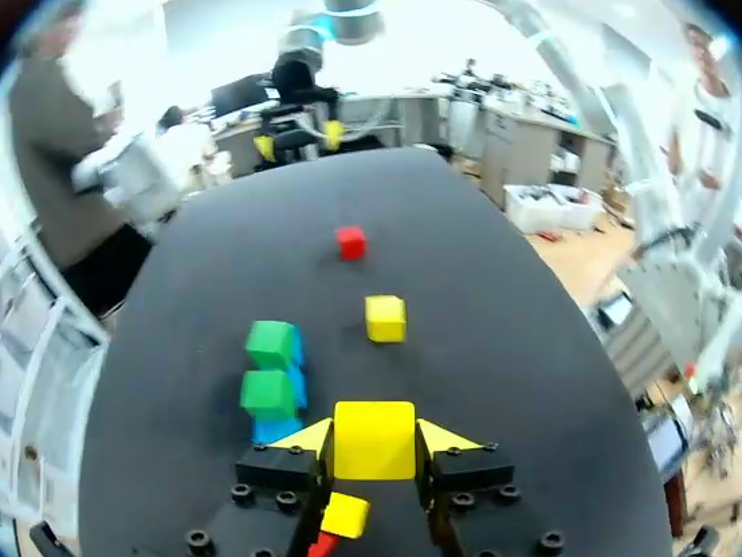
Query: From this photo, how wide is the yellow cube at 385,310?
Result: The breadth of the yellow cube at 385,310 is about 3.6 cm.
